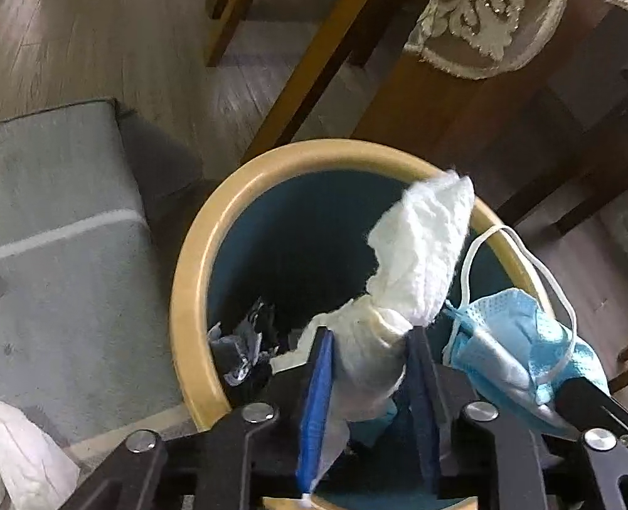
Pixel x=168, y=163 has a depth from the camera of thirty-six centimetres.
The estimated distance from pixel x=501, y=415 to pixel x=568, y=292 is eighty-three centimetres.
Between pixel x=568, y=292 and pixel x=610, y=207, the one that lies farther from the camera is pixel x=610, y=207.
In this image, the depth of pixel x=398, y=241 is roughly twelve centimetres.
Pixel x=231, y=34 and pixel x=417, y=224 are sixty-eight centimetres apart.
Pixel x=501, y=415 appears at a camera distance of seven centimetres.
